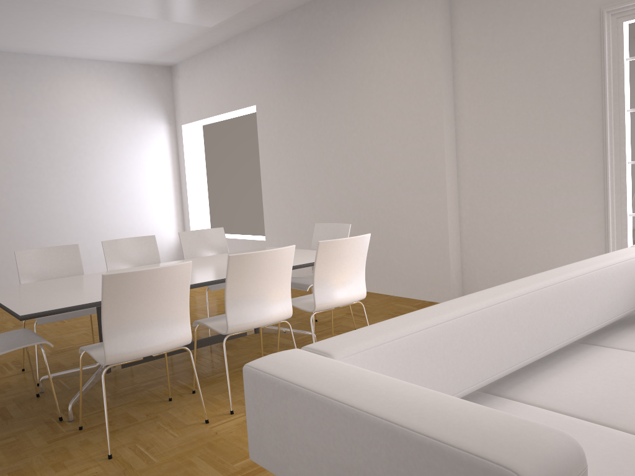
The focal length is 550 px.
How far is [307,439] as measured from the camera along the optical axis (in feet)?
3.98

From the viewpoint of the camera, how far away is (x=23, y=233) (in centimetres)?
821

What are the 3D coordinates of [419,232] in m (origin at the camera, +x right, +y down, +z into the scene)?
(1.06, 0.06, 5.72)

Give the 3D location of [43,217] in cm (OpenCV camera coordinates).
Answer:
(-418, -13, 838)

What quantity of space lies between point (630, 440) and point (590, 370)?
55cm

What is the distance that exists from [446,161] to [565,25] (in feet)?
5.06

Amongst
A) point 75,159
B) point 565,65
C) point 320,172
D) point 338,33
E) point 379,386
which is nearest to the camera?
point 379,386

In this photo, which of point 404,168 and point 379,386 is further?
point 404,168

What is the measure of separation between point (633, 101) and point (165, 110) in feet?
24.5

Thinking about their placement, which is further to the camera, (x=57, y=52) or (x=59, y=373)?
(x=57, y=52)

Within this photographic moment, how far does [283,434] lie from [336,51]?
572 centimetres

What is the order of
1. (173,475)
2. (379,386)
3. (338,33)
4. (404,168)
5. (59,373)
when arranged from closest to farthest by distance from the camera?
(379,386), (173,475), (59,373), (404,168), (338,33)

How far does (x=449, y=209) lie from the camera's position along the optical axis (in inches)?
214

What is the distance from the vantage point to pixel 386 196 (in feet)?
19.8

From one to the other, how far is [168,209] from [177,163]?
2.70 ft

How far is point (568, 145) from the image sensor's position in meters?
4.62

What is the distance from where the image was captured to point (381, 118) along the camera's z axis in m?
5.98

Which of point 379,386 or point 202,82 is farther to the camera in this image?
point 202,82

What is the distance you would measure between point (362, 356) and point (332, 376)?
0.78ft

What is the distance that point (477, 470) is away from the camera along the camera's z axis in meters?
0.87

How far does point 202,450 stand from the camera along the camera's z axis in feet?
9.03

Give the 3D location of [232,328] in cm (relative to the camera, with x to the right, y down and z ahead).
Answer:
(-49, 60, 320)

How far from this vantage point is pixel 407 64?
18.4ft
